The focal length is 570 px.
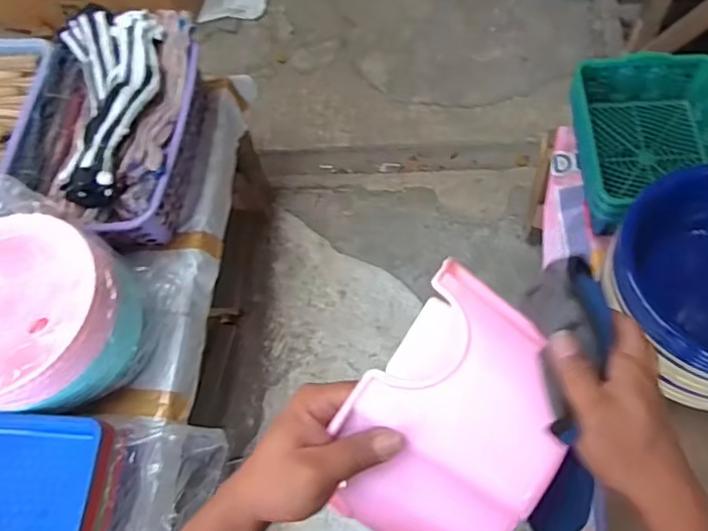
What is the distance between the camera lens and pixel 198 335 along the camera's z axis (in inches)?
43.78

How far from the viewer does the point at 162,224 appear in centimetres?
108.4

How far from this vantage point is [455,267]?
1.418ft

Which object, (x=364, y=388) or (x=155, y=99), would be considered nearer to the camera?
(x=364, y=388)

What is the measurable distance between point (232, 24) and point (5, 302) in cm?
129.9

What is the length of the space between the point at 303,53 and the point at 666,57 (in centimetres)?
115.2

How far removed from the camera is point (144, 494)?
3.050ft

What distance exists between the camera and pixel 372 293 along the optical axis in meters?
1.51

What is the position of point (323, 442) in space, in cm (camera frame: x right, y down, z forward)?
(-1.7, 10.8, 35.3)

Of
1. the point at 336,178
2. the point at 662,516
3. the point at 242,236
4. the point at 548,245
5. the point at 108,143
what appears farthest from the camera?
the point at 336,178

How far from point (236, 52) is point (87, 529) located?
1.46m

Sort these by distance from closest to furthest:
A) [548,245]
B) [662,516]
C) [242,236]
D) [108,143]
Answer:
[662,516] < [108,143] < [548,245] < [242,236]

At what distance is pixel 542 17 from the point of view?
1.79 meters

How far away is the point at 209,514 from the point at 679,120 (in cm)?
111.5

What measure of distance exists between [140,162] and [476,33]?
124.7 centimetres

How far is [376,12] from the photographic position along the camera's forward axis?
1.90 meters

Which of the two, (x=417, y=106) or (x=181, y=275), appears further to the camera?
(x=417, y=106)

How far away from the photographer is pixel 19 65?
1251mm

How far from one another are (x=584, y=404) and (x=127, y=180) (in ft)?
2.87

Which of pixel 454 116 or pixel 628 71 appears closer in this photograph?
pixel 628 71

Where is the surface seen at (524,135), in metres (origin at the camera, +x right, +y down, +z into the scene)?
(0.521, -0.395, 1.684)

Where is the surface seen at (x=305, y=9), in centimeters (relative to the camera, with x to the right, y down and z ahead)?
(-15.3, -86.1, 192.6)

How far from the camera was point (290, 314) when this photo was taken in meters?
1.50
